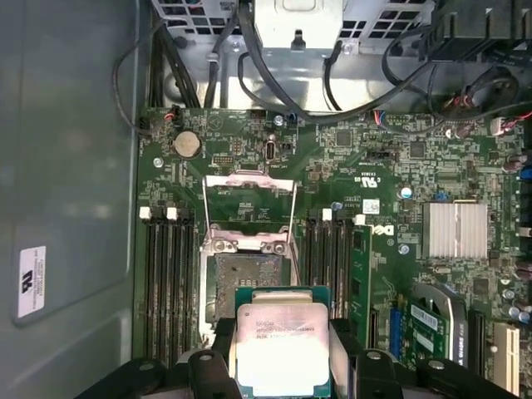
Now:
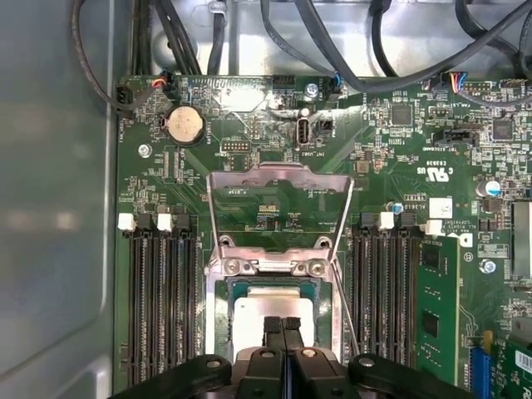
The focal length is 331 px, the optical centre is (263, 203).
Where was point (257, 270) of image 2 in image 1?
[236, 248]
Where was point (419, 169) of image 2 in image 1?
[356, 178]
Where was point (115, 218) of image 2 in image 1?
[135, 210]
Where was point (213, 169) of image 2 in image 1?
[206, 175]
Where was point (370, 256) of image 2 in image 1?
[318, 240]
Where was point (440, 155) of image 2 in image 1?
[372, 168]
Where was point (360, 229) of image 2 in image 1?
[308, 220]
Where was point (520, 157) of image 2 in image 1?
[429, 170]
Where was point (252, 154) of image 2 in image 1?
[235, 165]
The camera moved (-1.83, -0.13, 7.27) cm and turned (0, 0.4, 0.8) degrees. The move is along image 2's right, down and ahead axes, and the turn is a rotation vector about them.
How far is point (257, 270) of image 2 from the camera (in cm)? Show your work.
In image 1: (236, 248)
Lens distortion: small
Corrected for the turn = (236, 248) rotated by (0, -0.4, -0.8) degrees = (234, 248)
Parallax in x = 234 - 257 = -23 px
Pixels from centre = 234 - 263 = -29 px
Depth = (focal length × move right - pixels from centre × move ahead) / parallax = (331 × (-1.83) - (-29) × 7.27) / (-23) = (-605.73 - (-210.83)) / (-23) = -394.9 / (-23) = 17.2 cm
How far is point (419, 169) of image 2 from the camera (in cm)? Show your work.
In image 1: (356, 178)
Lens distortion: small
Corrected for the turn = (356, 178) rotated by (0, -0.4, -0.8) degrees = (353, 177)
Parallax in x = 353 - 419 = -66 px
Pixels from centre = 353 - 263 = 90 px
Depth = (focal length × move right - pixels from centre × move ahead) / parallax = (331 × (-1.83) - 90 × 7.27) / (-66) = (-605.73 - 654.3) / (-66) = -1260.03 / (-66) = 19.1 cm
